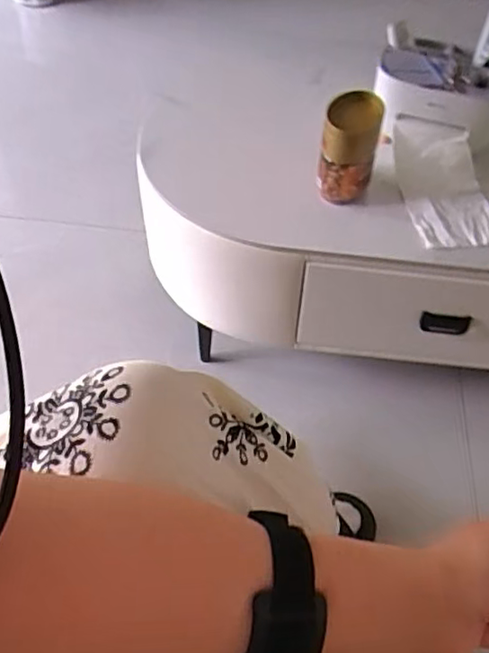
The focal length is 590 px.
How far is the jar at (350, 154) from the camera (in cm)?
84.3
